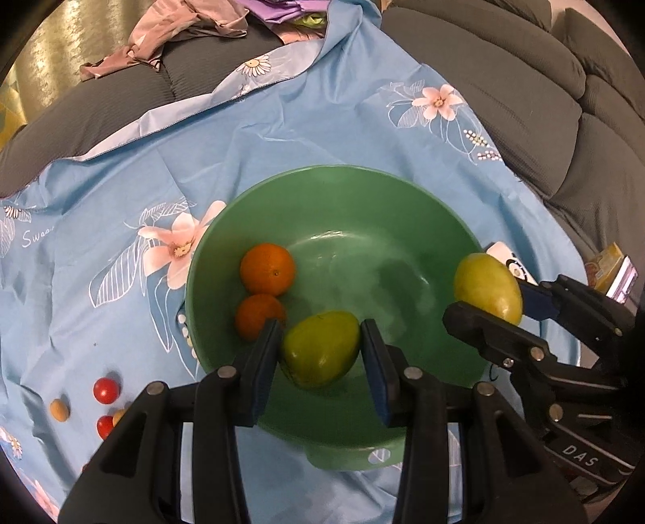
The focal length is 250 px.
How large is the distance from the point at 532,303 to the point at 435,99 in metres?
0.511

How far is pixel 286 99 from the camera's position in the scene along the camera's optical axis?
381 mm

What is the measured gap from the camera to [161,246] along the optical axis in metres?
0.201

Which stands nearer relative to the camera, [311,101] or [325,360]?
[325,360]

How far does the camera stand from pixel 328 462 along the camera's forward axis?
0.304 ft

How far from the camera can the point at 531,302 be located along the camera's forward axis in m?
0.099

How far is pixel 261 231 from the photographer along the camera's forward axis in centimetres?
20.1

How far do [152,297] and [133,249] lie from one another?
5.8 centimetres

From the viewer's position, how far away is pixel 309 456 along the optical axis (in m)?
0.093

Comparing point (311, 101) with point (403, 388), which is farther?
point (311, 101)

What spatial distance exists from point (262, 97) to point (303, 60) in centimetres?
12.7

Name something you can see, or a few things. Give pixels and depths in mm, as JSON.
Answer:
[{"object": "green bowl", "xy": [423, 226], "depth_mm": 201}, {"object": "oranges", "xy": [268, 269], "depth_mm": 189}, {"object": "green mango", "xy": [321, 353], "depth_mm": 97}]

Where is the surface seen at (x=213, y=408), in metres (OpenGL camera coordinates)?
(-0.032, -0.042, -0.057)

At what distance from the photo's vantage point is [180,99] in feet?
1.135

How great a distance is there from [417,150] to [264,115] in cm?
27.2

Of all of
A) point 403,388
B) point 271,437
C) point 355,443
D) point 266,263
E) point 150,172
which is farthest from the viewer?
point 150,172

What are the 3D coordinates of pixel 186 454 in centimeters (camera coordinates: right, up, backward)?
(-11.2, -15.6, -13.2)

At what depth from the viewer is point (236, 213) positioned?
0.174 metres
